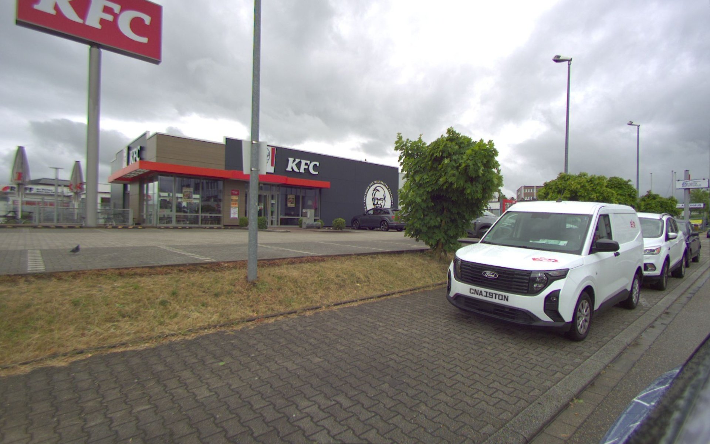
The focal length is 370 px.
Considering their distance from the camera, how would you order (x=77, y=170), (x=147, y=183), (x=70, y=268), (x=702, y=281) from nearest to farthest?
(x=70, y=268)
(x=702, y=281)
(x=147, y=183)
(x=77, y=170)

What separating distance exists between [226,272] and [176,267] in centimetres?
72

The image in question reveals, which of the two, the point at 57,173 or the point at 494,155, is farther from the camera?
the point at 57,173

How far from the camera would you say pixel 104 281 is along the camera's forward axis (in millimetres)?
4761

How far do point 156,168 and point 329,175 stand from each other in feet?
42.9

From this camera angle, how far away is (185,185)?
73.0 feet

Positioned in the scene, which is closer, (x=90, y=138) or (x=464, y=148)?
(x=464, y=148)

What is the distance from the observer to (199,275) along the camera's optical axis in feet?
18.2

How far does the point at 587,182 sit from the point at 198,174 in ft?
66.2

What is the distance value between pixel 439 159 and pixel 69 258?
746 cm

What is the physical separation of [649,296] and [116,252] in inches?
425

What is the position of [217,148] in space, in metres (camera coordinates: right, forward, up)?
(-8.45, 23.30, 4.22)

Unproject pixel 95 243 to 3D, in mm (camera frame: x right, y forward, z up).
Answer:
(-6558, 9468, -637)

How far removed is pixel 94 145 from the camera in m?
18.4

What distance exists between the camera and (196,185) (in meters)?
26.6

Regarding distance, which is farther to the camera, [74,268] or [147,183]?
[147,183]

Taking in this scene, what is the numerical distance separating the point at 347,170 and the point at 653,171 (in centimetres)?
3083

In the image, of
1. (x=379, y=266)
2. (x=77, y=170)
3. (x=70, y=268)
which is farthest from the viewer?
(x=77, y=170)

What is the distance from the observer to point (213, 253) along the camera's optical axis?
7.94 meters

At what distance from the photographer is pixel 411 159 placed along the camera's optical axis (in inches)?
341

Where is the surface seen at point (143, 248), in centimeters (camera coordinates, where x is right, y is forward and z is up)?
(-484, 858, -69)

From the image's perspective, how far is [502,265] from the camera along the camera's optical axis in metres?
4.70

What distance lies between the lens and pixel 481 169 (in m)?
7.78
